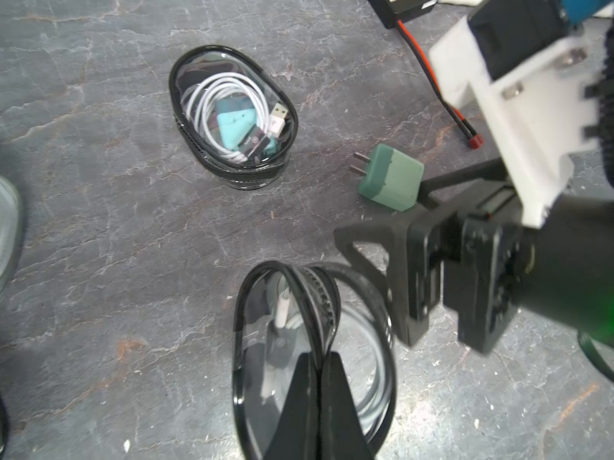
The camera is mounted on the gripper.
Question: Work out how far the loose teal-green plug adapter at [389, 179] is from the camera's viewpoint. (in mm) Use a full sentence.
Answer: The camera sees the loose teal-green plug adapter at [389, 179] at a depth of 216 mm.

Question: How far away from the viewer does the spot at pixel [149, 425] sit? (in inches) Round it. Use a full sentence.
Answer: From the lens, the spot at pixel [149, 425] is about 7 in away.

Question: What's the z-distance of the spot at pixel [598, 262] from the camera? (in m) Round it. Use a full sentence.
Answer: From the viewpoint of this photo, the spot at pixel [598, 262] is 0.10 m away.

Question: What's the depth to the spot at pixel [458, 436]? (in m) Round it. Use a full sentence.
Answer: Looking through the camera, the spot at pixel [458, 436] is about 0.21 m away.

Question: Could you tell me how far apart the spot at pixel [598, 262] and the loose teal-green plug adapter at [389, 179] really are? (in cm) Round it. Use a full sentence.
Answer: The segment joining the spot at pixel [598, 262] and the loose teal-green plug adapter at [389, 179] has a length of 14 cm.

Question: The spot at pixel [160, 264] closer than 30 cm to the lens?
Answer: Yep.

